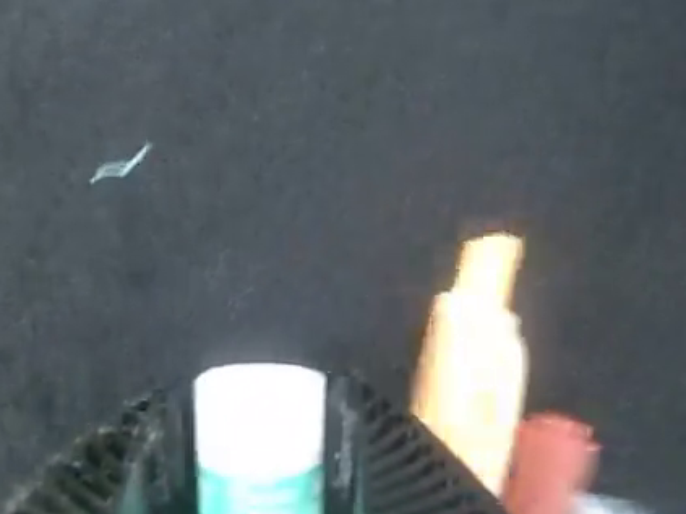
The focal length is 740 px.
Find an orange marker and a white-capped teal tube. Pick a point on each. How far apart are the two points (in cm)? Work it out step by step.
Orange marker: pixel (472, 355), depth ≈ 12.2 cm
White-capped teal tube: pixel (260, 498), depth ≈ 11.5 cm
Difference in the image plane ≈ 4.1 cm
Depth difference = 12.2 − 11.5 = 0.7 cm
Total distance = √(difference in the image plane² + depth difference²) = √(4.1² + 0.7²) = 4.2 cm
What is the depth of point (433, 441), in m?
0.111
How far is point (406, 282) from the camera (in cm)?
12.5
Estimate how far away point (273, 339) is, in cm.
12.4
